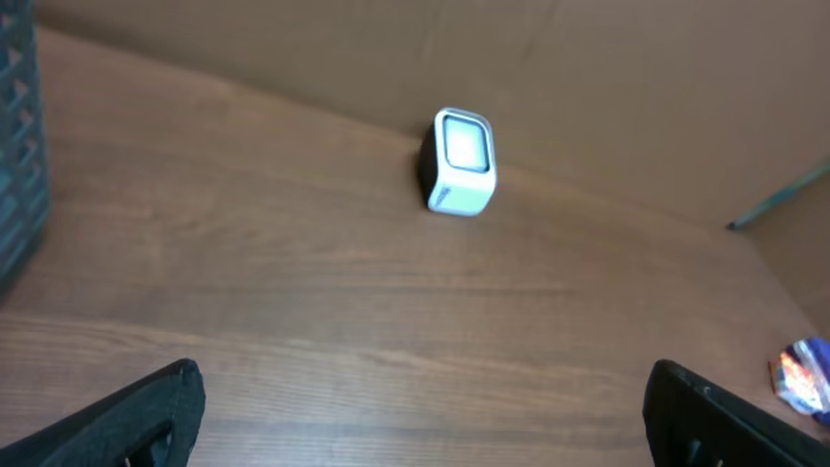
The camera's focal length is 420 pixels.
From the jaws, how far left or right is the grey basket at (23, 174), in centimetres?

left: 26.4 centimetres

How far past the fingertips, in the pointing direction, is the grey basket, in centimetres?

19.8 centimetres

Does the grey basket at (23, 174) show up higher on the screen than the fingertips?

yes

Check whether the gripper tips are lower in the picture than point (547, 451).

no

